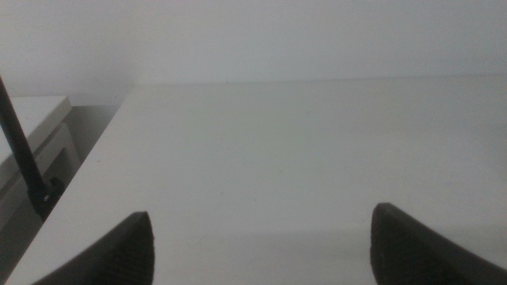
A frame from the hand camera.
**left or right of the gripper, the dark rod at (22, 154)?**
left

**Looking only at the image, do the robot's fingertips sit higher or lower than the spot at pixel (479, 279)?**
higher

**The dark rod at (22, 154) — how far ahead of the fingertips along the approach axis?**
10.8 inches

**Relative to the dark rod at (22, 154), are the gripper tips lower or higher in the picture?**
lower

